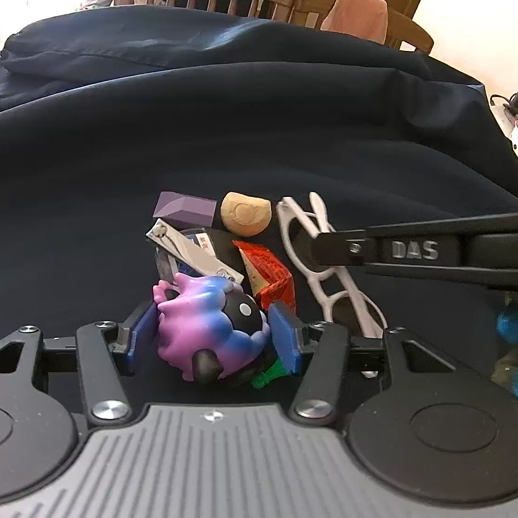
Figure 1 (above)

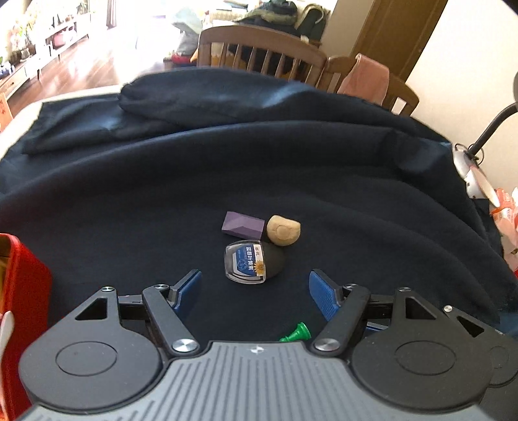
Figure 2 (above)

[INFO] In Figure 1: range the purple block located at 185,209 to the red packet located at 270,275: 7 centimetres.
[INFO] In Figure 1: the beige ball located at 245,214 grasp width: 3 centimetres.
